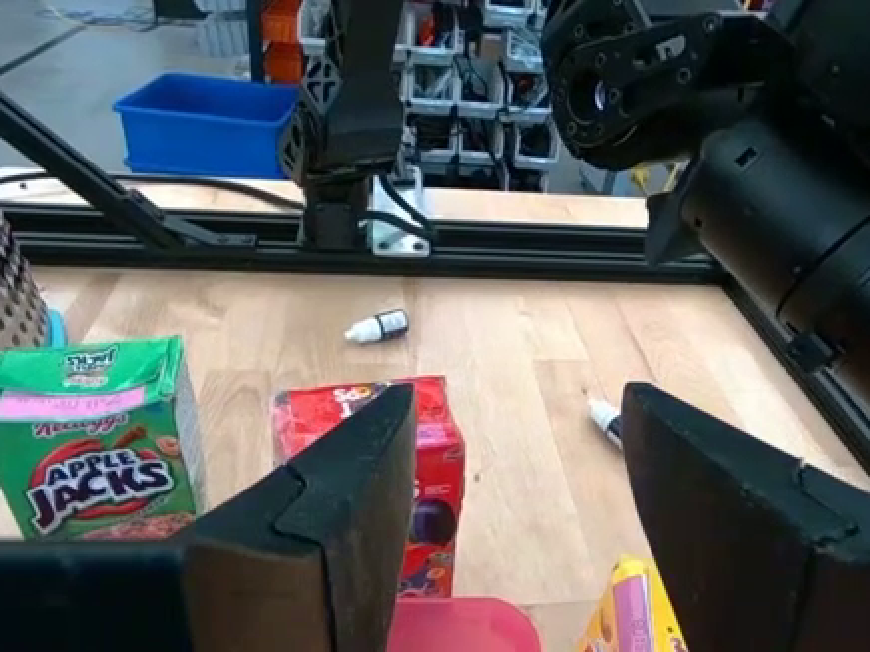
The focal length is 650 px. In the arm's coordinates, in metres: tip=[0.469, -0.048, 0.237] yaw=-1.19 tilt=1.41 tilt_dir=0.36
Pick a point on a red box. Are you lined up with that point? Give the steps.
Red box: at (312, 411)
Spot straight below the gripper: below the image
Gap right in the image: about -0.057 m
Gap up in the image: about 0.116 m
Image right, in the arm's axes = (cos(yaw), sin(yaw)) = (cos(-1.19), sin(-1.19)) = (0.372, -0.928)
Image up, in the arm's axes = (-sin(yaw), cos(yaw)) = (0.928, 0.372)
Move = gap right * image right + gap up * image up = -0.057 * (0.372, -0.928) + 0.116 * (0.928, 0.372) = (0.086, 0.096) m
New position = tip + move = (0.469, -0.048) + (0.086, 0.096) = (0.555, 0.048) m
Length of the move = sqrt(0.086^2 + 0.096^2) = 0.129 m
Lined up (within 0.02 m)? 0.129 >= 0.02, so no
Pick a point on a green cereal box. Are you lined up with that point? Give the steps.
Green cereal box: at (84, 415)
Spot straight below the gripper: below the image
Gap right in the image: about -0.148 m
Gap up in the image: about 0.113 m
Image right, in the arm's axes = (cos(yaw), sin(yaw)) = (cos(-1.19), sin(-1.19)) = (0.372, -0.928)
Image up, in the arm's axes = (-sin(yaw), cos(yaw)) = (0.928, 0.372)
Move = gap right * image right + gap up * image up = -0.148 * (0.372, -0.928) + 0.113 * (0.928, 0.372) = (0.050, 0.179) m
New position = tip + move = (0.469, -0.048) + (0.050, 0.179) = (0.519, 0.131) m
Length of the move = sqrt(0.050^2 + 0.179^2) = 0.186 m
Lined up (within 0.02 m)? 0.186 >= 0.02, so no
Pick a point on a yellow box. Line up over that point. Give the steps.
Yellow box: at (631, 601)
Spot straight below the gripper: below the image
Gap right in the image: about 0.054 m
Gap up in the image: about 0.040 m
Image right, in the arm's axes = (cos(yaw), sin(yaw)) = (cos(-1.19), sin(-1.19)) = (0.372, -0.928)
Image up, in the arm's axes = (-sin(yaw), cos(yaw)) = (0.928, 0.372)
Move = gap right * image right + gap up * image up = 0.054 * (0.372, -0.928) + 0.040 * (0.928, 0.372) = (0.057, -0.035) m
New position = tip + move = (0.469, -0.048) + (0.057, -0.035) = (0.526, -0.083) m
Length of the move = sqrt(0.057^2 + (-0.035)^2) = 0.067 m
Already lined up (within 0.02 m)? 0.067 >= 0.02, so no
